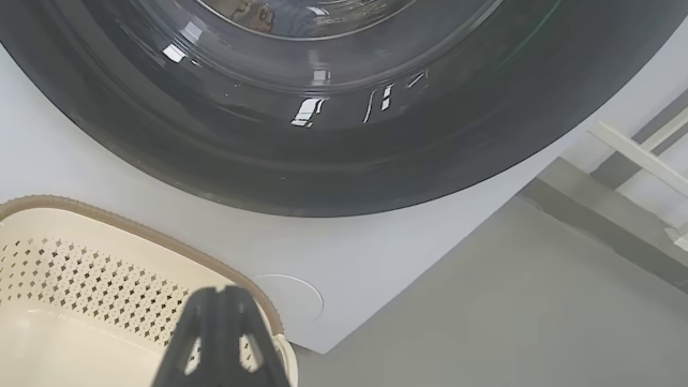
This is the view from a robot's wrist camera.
Relative to the camera, the spot at 139,139 sits at a depth of 401 mm.
Relative to the camera, the spot at 483,285 sits at a depth of 1108 mm.
Relative to the camera, the spot at 580,226 sits at a depth of 1664 mm.
Relative to the camera, the spot at 352,197 sits at a depth of 448 mm.
Relative to the camera, the spot at 219,272 sits at a depth of 518 mm.
